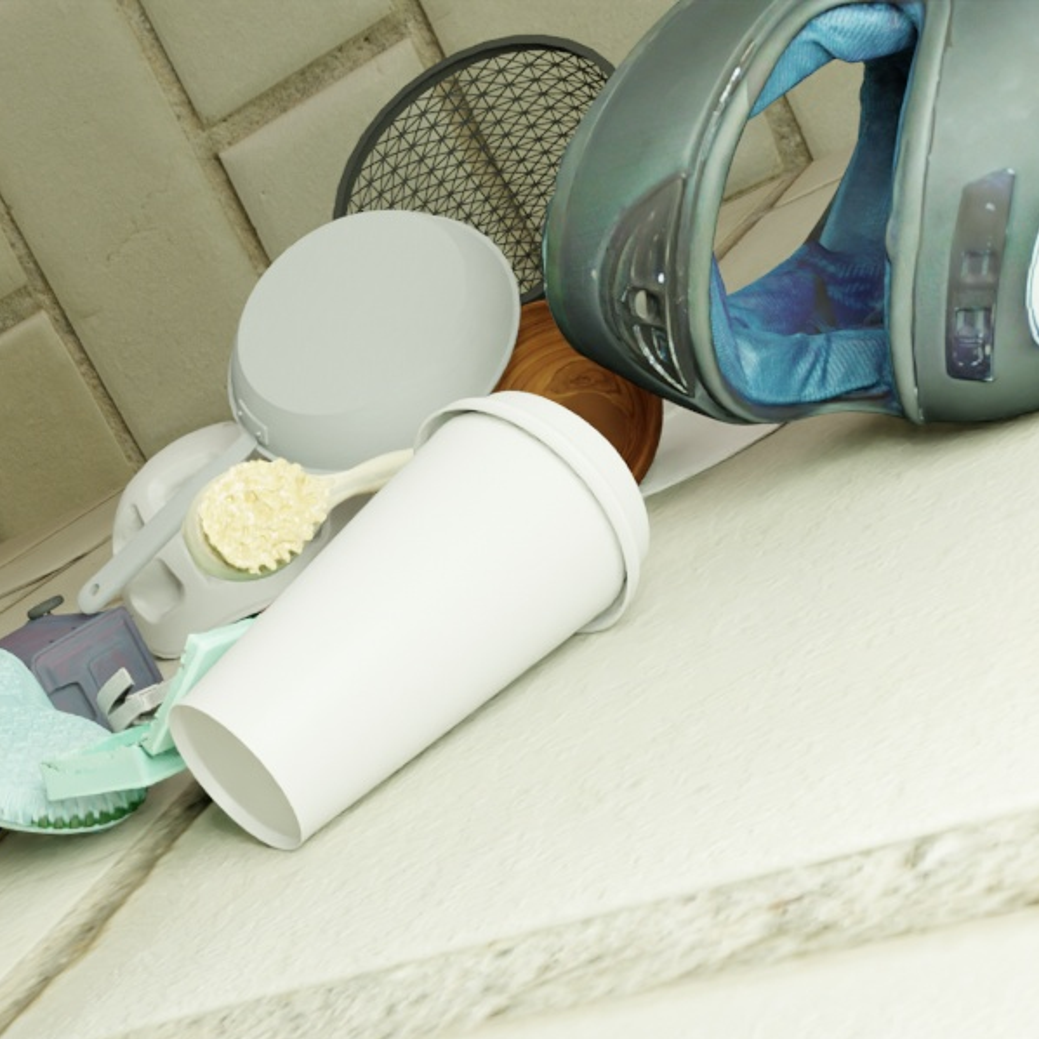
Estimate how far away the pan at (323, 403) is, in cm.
102.4
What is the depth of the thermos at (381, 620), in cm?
73.0
